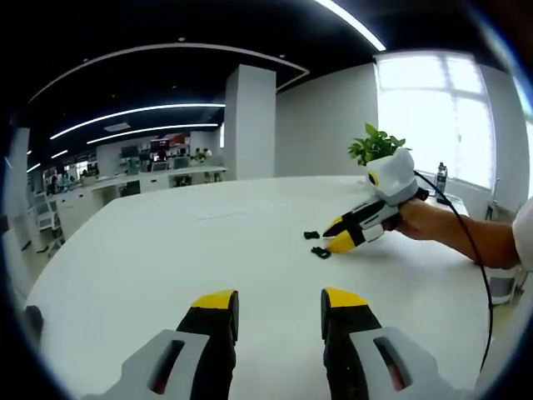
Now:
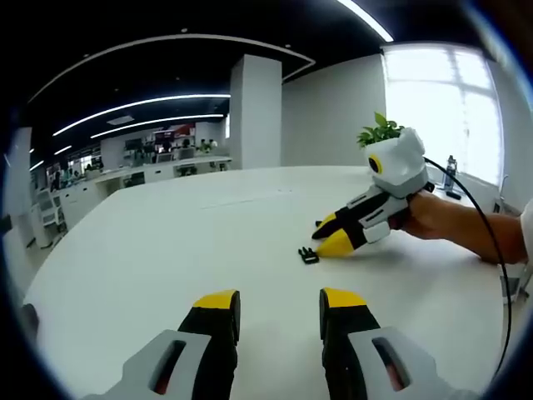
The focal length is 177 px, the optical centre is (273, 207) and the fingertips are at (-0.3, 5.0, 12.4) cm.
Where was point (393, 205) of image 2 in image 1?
[386, 211]
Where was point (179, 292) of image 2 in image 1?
[178, 296]
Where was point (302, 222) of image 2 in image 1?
[297, 230]
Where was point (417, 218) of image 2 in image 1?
[408, 222]
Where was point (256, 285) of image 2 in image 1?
[255, 290]
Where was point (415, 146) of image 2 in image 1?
[405, 163]
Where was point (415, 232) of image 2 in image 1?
[408, 233]
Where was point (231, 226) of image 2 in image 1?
[229, 235]
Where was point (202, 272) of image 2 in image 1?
[202, 277]
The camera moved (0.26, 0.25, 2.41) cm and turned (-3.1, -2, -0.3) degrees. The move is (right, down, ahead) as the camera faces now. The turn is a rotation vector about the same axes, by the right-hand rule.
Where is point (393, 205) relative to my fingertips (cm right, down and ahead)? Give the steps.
Same point in image 1: (386, 211)
Lens distortion: too large to triangulate
Depth: about 17.5 cm
Right of the camera: about 14.3 cm
Down from the camera: about -0.3 cm
From the fingertips = (right, down, depth) - fingertips = (14.3, -0.3, 17.5) - (-0.3, 5.0, 12.4) = (14.6, -5.3, 5.1) cm
Is that point where the fingertips would close? no
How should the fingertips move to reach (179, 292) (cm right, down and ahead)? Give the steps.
Same point in image 1: (178, 296)
Lens distortion: too large to triangulate
Depth: about 14.1 cm
Right of the camera: about -9.2 cm
Down from the camera: about 8.4 cm
From the fingertips = (right, down, depth) - fingertips = (-9.2, 8.4, 14.1) - (-0.3, 5.0, 12.4) = (-8.9, 3.4, 1.7) cm
Is that point where the fingertips would close? no
